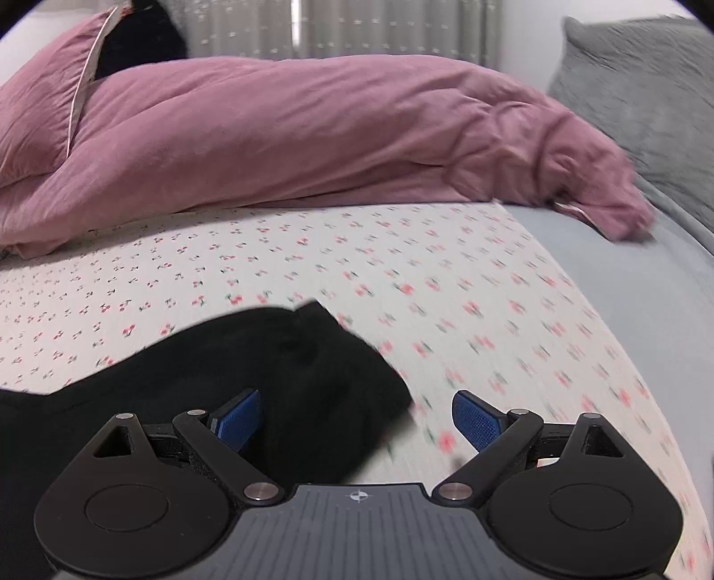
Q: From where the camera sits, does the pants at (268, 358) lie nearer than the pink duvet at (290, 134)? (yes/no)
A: yes
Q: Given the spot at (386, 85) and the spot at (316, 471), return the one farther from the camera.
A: spot at (386, 85)
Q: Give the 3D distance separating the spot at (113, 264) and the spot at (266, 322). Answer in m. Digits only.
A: 0.293
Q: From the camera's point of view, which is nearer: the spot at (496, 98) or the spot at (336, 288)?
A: spot at (336, 288)
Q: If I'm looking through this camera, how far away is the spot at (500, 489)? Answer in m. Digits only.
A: 0.054
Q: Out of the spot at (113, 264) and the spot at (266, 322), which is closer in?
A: spot at (266, 322)
